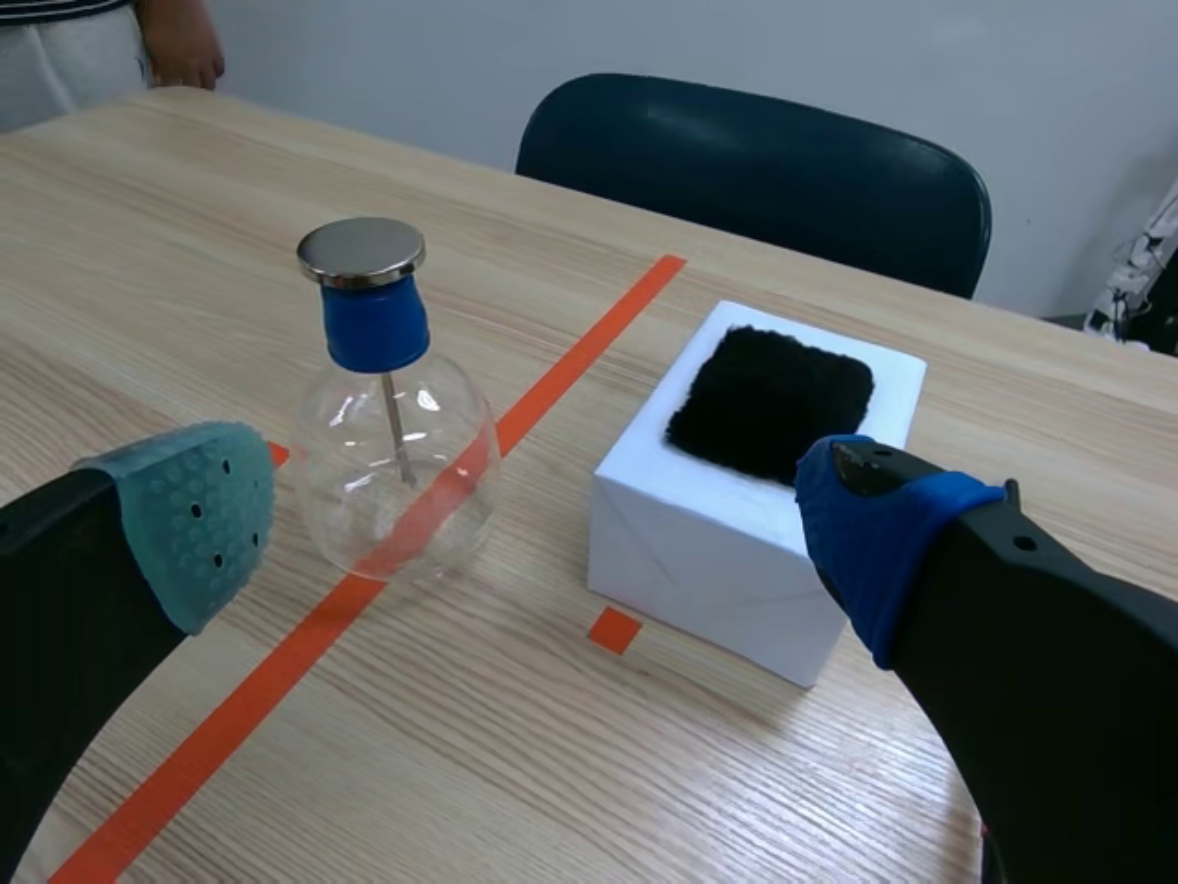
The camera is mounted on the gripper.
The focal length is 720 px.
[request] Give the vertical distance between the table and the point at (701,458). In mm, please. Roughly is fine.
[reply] It's 80 mm up.
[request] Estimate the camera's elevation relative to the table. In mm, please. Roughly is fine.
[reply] The camera is at 290 mm.
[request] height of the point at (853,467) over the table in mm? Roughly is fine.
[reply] Its height is 217 mm.
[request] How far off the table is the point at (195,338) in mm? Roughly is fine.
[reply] It's 0 mm up.
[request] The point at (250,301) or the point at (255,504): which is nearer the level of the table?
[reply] The point at (250,301) is lower.
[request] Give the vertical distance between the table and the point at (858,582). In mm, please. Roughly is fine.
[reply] Its height is 206 mm.
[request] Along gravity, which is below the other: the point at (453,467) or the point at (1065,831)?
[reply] It's the point at (453,467).
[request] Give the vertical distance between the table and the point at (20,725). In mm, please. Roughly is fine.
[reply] It's 214 mm up.
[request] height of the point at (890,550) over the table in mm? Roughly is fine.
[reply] It's 215 mm up.
